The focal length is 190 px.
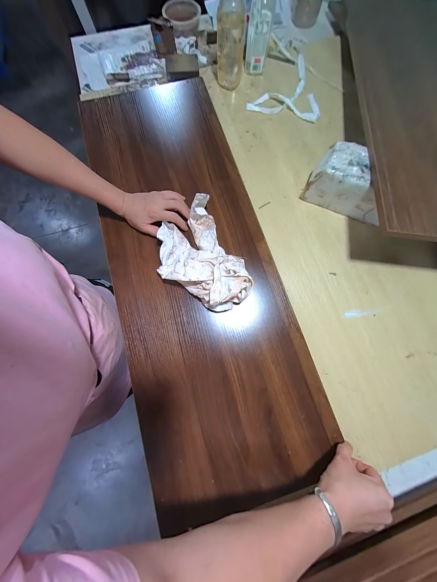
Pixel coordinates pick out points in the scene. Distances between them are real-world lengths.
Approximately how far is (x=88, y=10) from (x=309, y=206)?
1281mm

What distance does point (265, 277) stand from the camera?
0.410 meters

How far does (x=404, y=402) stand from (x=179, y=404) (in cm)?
48.0

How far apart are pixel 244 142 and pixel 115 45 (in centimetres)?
58.1

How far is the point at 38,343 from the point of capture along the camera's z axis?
20.5cm

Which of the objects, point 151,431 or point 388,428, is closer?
point 151,431

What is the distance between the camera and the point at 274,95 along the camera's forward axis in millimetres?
572

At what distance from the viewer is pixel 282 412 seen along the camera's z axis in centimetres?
35.5

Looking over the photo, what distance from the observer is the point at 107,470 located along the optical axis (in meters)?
1.112

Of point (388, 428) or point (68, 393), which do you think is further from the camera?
point (388, 428)

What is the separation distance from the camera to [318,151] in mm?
546

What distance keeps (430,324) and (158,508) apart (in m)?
0.670

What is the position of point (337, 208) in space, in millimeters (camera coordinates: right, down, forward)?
(309, -214, 489)

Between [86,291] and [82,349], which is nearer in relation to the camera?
[82,349]

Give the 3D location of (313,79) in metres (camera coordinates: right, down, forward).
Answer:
(0.292, -0.654, 0.582)

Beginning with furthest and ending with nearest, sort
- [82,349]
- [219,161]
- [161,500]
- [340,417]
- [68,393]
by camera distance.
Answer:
[219,161], [340,417], [161,500], [82,349], [68,393]

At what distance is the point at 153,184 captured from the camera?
443 mm

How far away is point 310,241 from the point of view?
1.570 feet

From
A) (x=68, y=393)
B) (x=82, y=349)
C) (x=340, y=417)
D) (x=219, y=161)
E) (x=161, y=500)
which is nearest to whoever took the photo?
(x=68, y=393)

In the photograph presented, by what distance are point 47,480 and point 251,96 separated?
908 millimetres

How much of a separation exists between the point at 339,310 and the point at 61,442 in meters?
0.522

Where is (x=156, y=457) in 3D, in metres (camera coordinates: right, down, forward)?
(-0.110, 0.293, 0.332)

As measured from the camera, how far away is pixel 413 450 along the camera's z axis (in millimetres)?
386
